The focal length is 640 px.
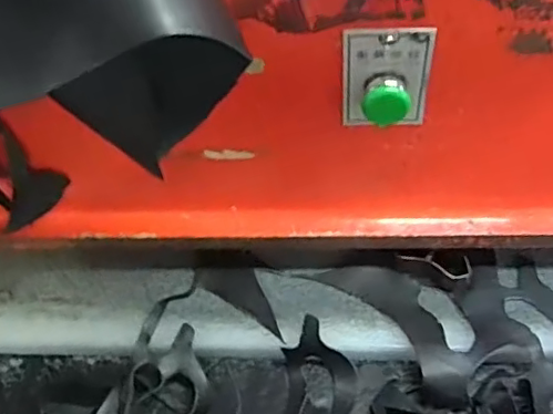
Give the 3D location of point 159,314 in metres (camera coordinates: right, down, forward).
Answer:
(-0.112, 0.105, 0.623)

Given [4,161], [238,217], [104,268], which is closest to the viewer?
[4,161]

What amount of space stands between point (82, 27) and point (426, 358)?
0.41 metres

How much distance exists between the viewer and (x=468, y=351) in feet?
1.86

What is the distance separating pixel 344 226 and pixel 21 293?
0.33 m

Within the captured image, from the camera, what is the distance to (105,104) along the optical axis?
0.40m

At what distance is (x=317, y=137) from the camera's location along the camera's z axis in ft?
1.76

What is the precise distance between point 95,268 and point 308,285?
0.22 meters

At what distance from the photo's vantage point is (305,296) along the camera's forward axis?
2.034 ft

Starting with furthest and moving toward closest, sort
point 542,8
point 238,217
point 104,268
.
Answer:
point 104,268 → point 238,217 → point 542,8

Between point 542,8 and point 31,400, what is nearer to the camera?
point 542,8

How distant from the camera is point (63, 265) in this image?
668mm

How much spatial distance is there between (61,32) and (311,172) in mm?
266

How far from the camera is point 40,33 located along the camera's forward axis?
0.35 meters

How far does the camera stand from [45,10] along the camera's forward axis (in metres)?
0.35

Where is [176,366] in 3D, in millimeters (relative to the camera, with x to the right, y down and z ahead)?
(-91, 149, 597)

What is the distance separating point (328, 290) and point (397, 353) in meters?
0.09

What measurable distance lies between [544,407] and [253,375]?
27.1 cm

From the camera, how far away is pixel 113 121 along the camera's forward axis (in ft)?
1.36

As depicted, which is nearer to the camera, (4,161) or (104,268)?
(4,161)

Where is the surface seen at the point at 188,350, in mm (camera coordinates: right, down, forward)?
(-81, 135, 602)

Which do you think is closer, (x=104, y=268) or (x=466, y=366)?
(x=466, y=366)

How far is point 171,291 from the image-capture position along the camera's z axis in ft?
2.08
